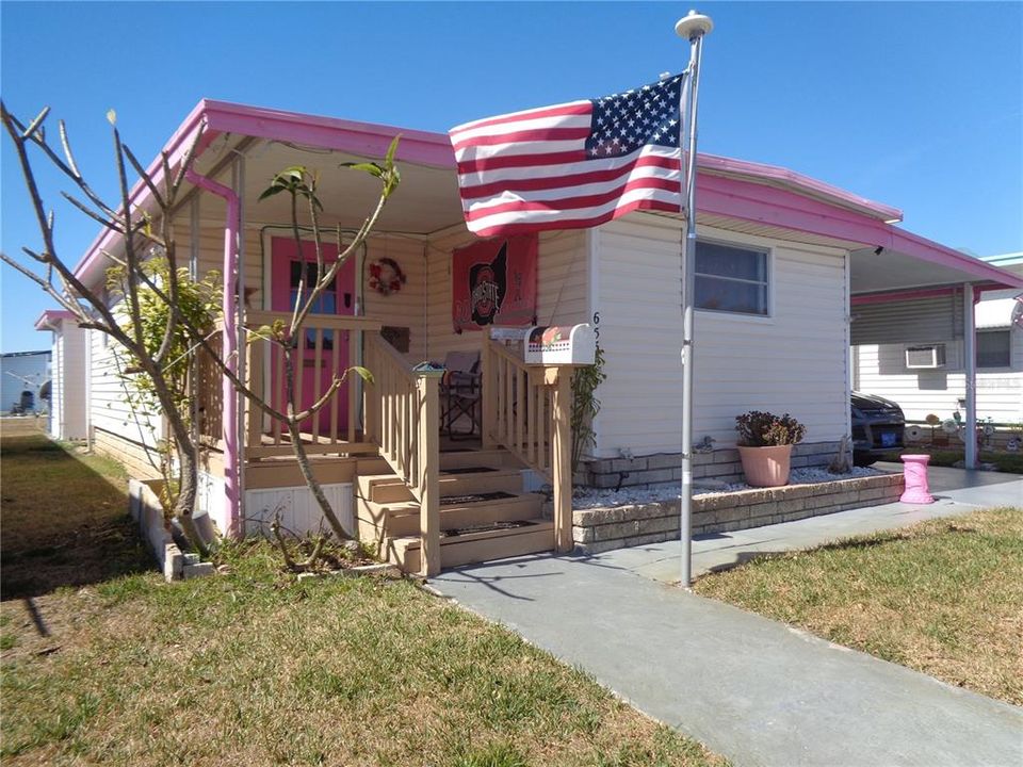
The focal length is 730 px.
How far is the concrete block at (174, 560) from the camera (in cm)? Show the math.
Endpoints: (173, 542), (170, 582)
Real size: about 24.3 cm
Apparent size = sqrt((173 - 170)^2 + (582 - 542)^2) = 40 px
Depth = focal length * real size / apparent size = 730 * 24.3 / 40 = 443.5 cm
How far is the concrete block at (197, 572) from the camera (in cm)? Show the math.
Endpoints: (182, 573), (214, 567)
Real size: about 19.6 cm
Apparent size = sqrt((214 - 182)^2 + (573 - 567)^2) = 33 px
Depth = focal length * real size / apparent size = 730 * 19.6 / 33 = 433.6 cm
